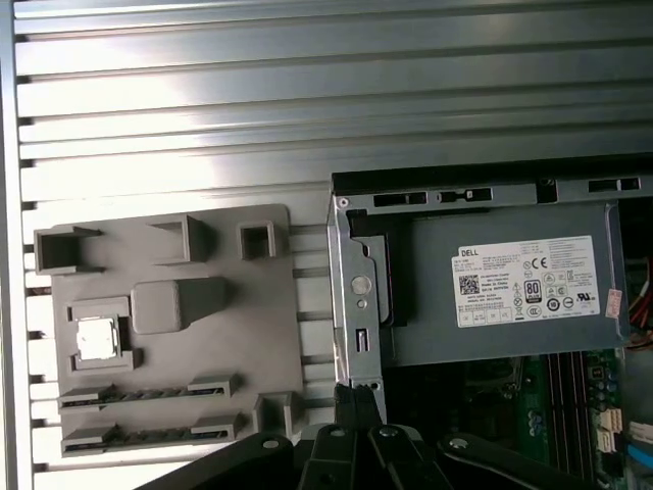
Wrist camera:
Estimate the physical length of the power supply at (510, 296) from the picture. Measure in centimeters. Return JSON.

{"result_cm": 11.5}

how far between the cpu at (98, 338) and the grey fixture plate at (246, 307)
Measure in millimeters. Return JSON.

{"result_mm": 129}

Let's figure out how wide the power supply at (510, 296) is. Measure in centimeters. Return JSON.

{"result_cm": 7.8}

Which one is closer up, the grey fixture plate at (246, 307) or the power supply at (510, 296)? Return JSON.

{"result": "power supply"}

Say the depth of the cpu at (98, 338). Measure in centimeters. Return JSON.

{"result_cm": 34.8}

